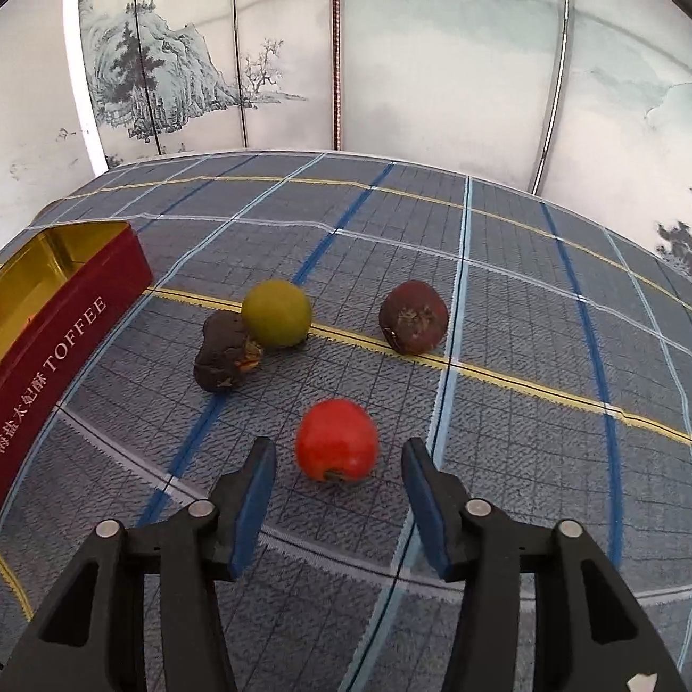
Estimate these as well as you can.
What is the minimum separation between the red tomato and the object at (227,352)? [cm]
3.8
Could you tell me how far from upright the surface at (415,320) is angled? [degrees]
46
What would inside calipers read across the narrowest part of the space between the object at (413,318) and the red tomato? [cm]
4.9
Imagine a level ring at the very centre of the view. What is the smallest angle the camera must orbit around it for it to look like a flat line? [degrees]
49
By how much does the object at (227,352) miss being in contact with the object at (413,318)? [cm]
5.9
